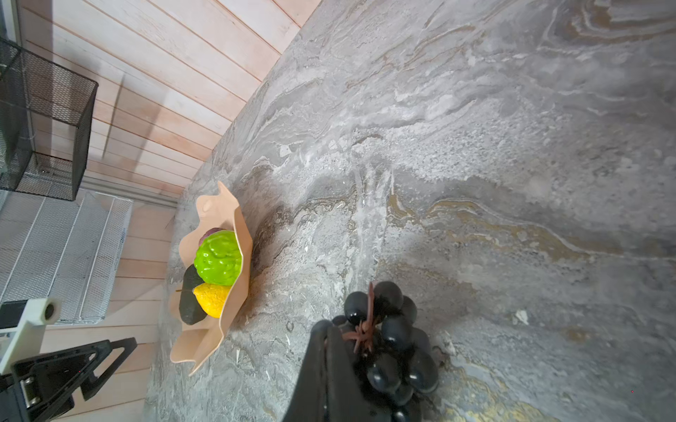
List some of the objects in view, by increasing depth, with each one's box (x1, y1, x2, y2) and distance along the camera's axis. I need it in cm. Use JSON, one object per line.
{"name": "green artichoke", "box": [194, 230, 242, 286], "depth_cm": 31.3}
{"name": "yellow lemon", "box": [193, 283, 231, 318], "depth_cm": 33.3}
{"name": "dark green avocado", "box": [179, 265, 207, 325], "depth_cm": 35.2}
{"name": "beige wavy bowl", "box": [169, 181, 252, 375], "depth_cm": 35.3}
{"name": "white wire mesh shelf", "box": [0, 189, 133, 324], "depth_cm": 61.1}

